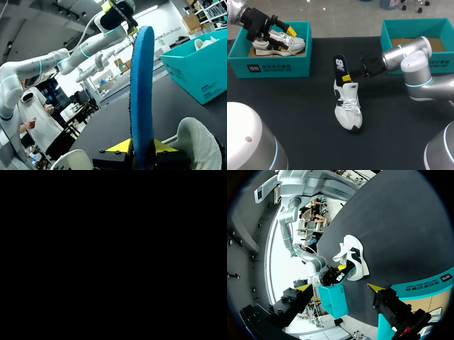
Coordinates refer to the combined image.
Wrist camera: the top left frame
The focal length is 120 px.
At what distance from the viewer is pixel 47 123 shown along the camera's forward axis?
102.9cm

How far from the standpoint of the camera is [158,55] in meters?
1.826

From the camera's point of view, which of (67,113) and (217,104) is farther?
(67,113)

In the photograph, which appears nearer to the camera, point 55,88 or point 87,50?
point 87,50

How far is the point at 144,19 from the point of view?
13.214ft

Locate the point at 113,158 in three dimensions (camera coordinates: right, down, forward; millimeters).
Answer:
(-2, 51, 71)

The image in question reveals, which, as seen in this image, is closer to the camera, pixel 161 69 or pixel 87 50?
pixel 87 50

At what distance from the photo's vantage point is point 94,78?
4.732 m

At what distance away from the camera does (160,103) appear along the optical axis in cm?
41.0

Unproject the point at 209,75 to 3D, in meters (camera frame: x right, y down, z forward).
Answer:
(0.225, -0.030, 0.210)

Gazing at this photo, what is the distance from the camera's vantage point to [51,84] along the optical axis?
266.9 centimetres

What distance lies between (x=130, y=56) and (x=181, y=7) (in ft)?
10.039

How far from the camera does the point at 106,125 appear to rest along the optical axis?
0.555 m

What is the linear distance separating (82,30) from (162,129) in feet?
15.118

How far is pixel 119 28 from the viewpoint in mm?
525

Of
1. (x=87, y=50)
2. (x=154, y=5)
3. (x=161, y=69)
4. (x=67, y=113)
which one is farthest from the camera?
(x=67, y=113)

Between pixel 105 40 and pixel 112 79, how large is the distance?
3853mm

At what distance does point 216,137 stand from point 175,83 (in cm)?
37.7

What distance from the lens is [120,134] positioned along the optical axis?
392 mm

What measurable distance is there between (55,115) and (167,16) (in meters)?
5.001

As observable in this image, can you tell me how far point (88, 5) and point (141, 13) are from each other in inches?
81.55

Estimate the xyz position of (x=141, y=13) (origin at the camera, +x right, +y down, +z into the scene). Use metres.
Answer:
(0.928, -2.926, 3.971)

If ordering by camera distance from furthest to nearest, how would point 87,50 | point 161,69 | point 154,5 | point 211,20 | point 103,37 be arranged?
point 154,5 → point 211,20 → point 161,69 → point 87,50 → point 103,37
